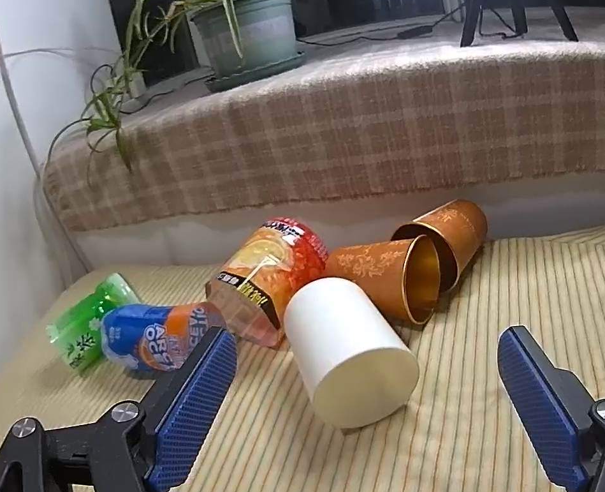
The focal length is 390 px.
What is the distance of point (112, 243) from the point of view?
0.596 metres

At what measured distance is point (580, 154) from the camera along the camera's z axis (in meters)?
0.311

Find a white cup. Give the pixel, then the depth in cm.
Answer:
[352, 353], 22.2 cm

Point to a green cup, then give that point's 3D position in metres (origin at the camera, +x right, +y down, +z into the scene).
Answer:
[88, 321], at (-0.239, 0.084, 0.381)

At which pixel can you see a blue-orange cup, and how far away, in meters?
(155, 341), 0.320 meters

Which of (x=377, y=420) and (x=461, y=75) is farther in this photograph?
(x=461, y=75)

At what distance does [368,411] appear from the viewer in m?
0.247

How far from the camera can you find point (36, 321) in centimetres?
55.2

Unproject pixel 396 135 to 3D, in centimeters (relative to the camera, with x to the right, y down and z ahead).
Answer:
(9.0, -10.8, 36.5)

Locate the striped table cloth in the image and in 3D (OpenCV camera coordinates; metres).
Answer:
(438,489), at (0.076, 0.150, 0.195)

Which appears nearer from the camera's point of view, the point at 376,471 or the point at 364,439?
the point at 376,471

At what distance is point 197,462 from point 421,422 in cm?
17.1

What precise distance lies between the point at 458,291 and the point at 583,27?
1.361 feet

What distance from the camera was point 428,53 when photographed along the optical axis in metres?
0.352

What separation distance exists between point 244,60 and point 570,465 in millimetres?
516

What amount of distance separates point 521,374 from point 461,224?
26.1 cm

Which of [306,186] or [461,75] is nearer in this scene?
[461,75]

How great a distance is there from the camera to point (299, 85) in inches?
14.61

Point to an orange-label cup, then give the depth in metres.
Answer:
[269, 280], 0.322 metres

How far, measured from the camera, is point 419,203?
1.312 ft

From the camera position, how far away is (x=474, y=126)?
1.097 feet

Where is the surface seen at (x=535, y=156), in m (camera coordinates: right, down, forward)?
(0.228, -0.088, 0.330)
